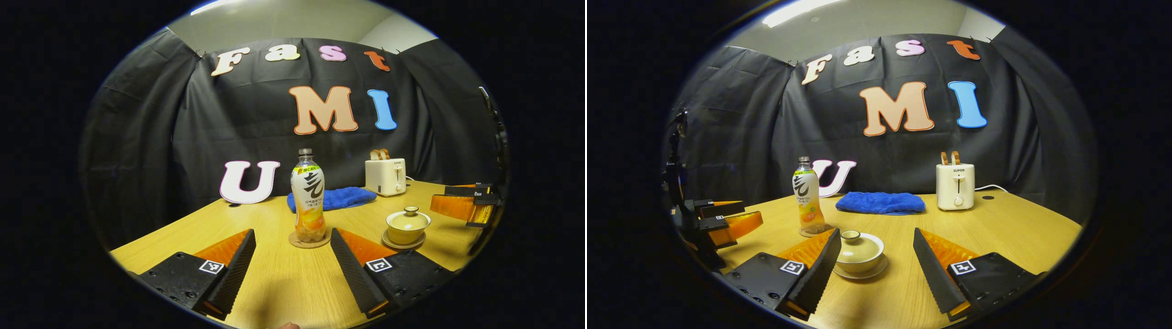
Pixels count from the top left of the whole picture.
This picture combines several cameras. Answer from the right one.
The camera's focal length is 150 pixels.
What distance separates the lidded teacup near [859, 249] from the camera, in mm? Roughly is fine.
About 163 mm
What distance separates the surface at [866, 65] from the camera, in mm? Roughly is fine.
About 784 mm
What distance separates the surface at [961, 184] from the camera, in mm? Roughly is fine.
About 392 mm
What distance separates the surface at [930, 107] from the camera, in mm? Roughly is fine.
About 666 mm
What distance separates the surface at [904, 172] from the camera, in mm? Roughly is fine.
About 747 mm
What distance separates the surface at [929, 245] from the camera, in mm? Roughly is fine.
About 103 mm
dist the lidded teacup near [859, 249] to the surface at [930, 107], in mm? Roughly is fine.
About 751 mm
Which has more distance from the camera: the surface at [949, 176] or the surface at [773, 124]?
The surface at [773, 124]
